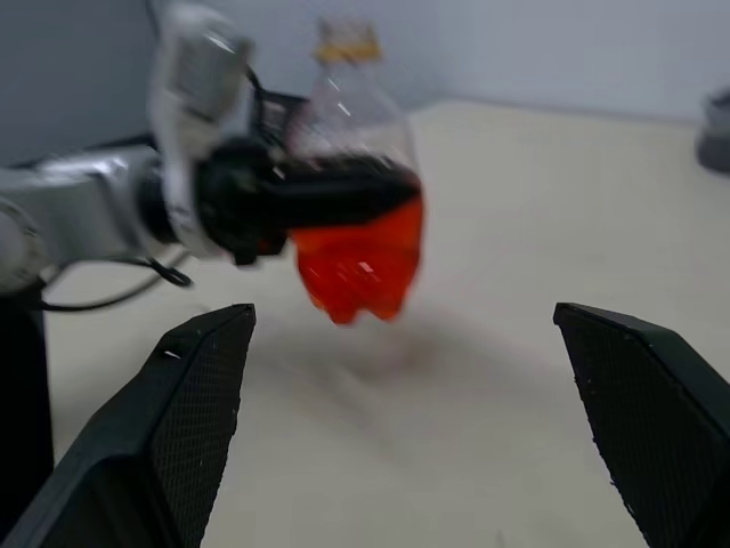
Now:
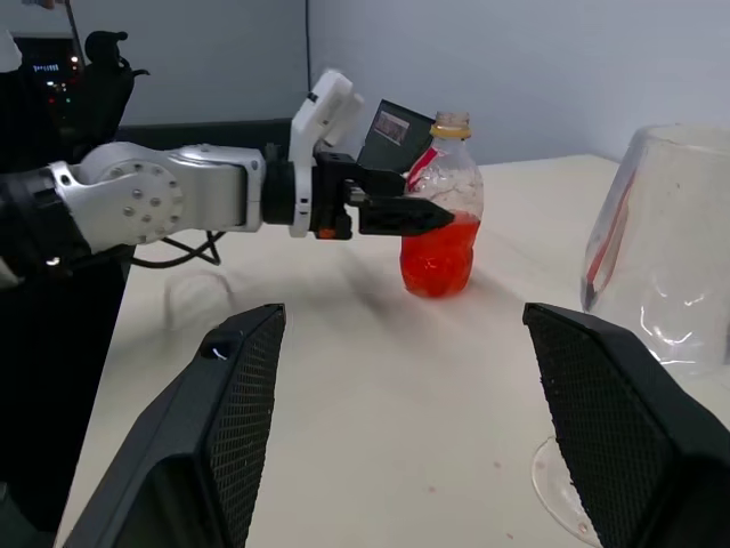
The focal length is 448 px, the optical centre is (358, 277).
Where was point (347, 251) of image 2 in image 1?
hidden
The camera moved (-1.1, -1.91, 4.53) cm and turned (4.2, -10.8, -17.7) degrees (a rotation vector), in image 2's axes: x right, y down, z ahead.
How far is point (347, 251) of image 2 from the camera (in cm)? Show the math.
In image 1: hidden, so can't triangulate
Depth by eye ≈ 46.6 cm
